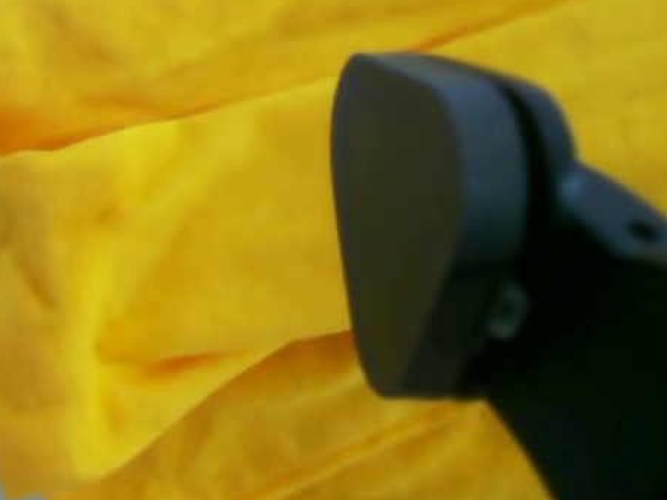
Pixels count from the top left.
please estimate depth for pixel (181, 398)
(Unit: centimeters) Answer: 16.7 centimeters.
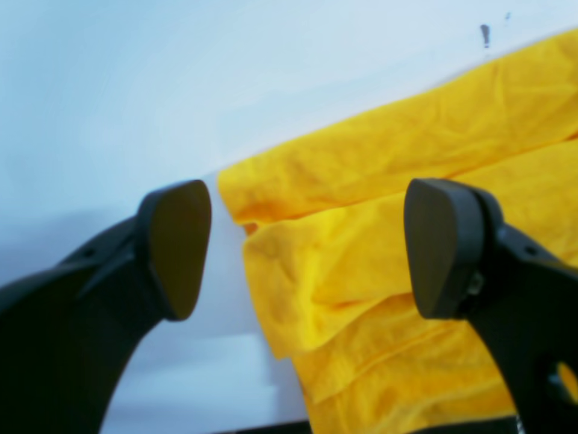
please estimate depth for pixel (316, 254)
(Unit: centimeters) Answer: 16.8 centimeters.
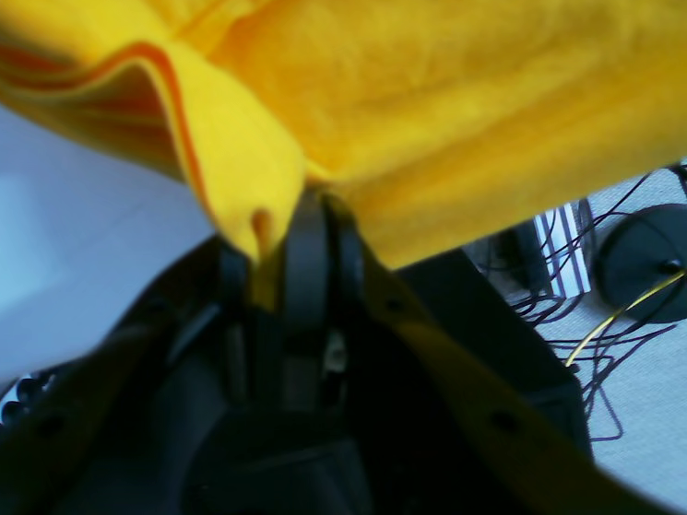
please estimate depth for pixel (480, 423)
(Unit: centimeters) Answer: 6.4 centimeters.
